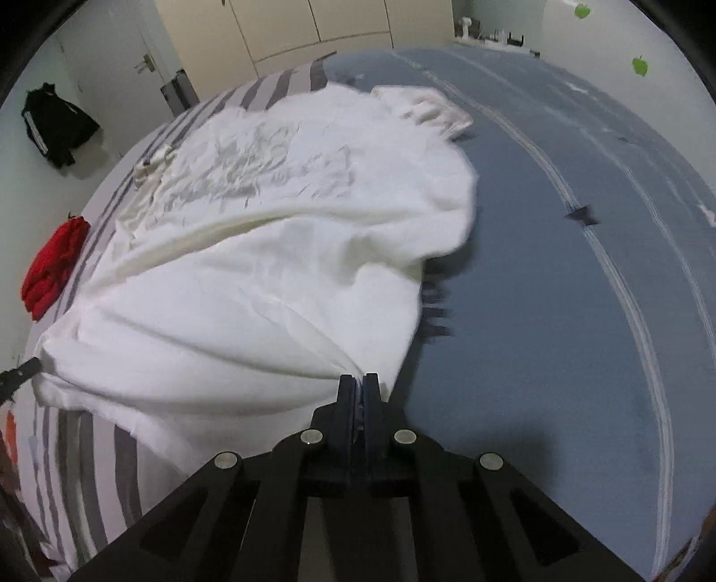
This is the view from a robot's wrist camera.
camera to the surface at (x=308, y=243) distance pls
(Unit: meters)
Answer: 0.167 m.
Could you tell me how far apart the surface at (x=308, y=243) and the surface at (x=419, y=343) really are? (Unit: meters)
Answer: 0.091 m.
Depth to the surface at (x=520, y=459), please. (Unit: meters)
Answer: 0.120 m.
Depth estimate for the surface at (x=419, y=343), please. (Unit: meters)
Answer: 0.163 m.
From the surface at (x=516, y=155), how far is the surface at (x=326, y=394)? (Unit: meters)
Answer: 0.302 m.
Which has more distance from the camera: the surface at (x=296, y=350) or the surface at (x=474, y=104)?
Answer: The surface at (x=474, y=104).
